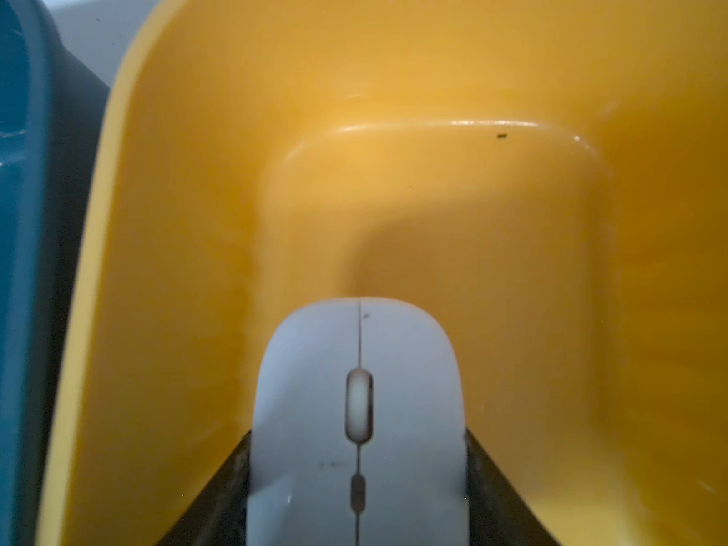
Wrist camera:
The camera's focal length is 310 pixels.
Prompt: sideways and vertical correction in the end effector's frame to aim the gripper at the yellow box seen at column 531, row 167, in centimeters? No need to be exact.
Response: 7 cm to the right; 7 cm up.

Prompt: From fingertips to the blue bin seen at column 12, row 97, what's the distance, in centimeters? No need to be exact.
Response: 18 cm.

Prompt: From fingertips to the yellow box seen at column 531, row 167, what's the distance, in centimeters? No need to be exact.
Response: 11 cm.

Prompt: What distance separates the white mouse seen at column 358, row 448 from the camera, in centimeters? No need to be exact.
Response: 7 cm.

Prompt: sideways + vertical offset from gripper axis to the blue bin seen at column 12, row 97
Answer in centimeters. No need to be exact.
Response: 14 cm to the left; 9 cm up.

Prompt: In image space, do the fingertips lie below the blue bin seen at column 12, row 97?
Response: Yes.

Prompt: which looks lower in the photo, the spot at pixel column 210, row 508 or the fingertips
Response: The spot at pixel column 210, row 508.

